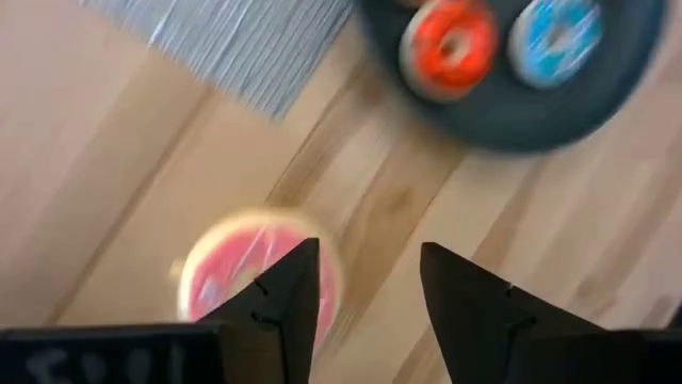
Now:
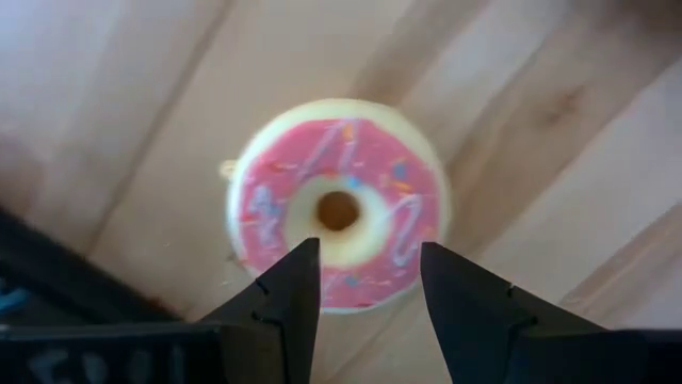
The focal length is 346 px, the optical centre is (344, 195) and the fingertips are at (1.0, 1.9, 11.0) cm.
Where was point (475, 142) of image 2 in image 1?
[352, 229]
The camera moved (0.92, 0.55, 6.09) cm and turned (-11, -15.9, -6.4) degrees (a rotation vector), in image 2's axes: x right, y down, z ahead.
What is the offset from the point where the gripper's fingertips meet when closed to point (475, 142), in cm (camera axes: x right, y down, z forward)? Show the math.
In image 1: (352, 229)
Lens distortion: small
With the camera's turn undone = (352, 229) rotated by (11, 15.9, 6.4) degrees = (451, 168)
Shift in y = 168 - 142 = 26 px
Pixels from centre = 168 - 195 = -27 px
Depth = (focal length * move down - pixels from centre * move ahead) / shift = (346 * 0.55 - (-27) * 6.09) / 26 = (190.3 - (-164.43)) / 26 = 354.73 / 26 = 13.6 cm
Right of the camera = (x - centre x) * depth / focal length = (475 - 344) * 13.6 / 346 = 5.1 cm
Down from the camera = (y - centre y) * depth / focal length = (142 - 195) * 13.6 / 346 = -2.1 cm
From the fingertips = (right, down, depth) - fingertips = (5.1, -2.1, 13.6) - (1.0, 1.9, 11.0) = (4.1, -4.0, 2.6) cm
Between the fingers? no
